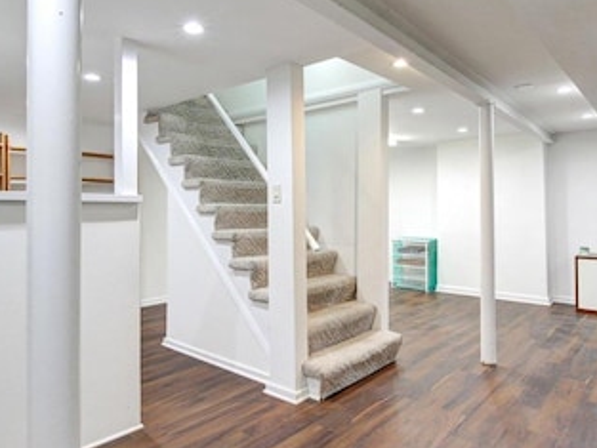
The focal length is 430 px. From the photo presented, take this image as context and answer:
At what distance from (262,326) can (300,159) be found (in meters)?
1.26

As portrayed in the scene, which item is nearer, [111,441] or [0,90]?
[111,441]

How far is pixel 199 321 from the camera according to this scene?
377 centimetres

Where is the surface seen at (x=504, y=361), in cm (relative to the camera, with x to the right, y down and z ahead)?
(174, 112, 365)

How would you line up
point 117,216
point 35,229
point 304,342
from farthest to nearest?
point 304,342, point 117,216, point 35,229

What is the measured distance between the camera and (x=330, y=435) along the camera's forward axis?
248 cm

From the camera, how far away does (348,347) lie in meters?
3.27

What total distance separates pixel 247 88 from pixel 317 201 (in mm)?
1727

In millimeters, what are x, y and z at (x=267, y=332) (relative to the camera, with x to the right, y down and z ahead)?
(-203, 753, 3172)

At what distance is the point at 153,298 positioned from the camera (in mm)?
5763

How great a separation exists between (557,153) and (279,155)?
4.59m

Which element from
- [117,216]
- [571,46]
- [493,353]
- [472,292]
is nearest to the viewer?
[571,46]

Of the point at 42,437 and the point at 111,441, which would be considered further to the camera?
the point at 111,441

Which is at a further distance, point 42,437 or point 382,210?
point 382,210

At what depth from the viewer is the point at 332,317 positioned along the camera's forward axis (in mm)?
3322

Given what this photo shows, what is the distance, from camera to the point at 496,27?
7.27 ft

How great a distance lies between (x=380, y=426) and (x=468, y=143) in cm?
462

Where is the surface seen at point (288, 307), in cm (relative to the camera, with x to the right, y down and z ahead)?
(-5, 53, 289)

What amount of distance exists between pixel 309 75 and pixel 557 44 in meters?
2.47

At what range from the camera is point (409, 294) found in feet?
20.7

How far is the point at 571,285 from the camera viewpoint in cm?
565

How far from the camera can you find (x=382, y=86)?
141 inches

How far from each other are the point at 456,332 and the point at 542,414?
1.75m
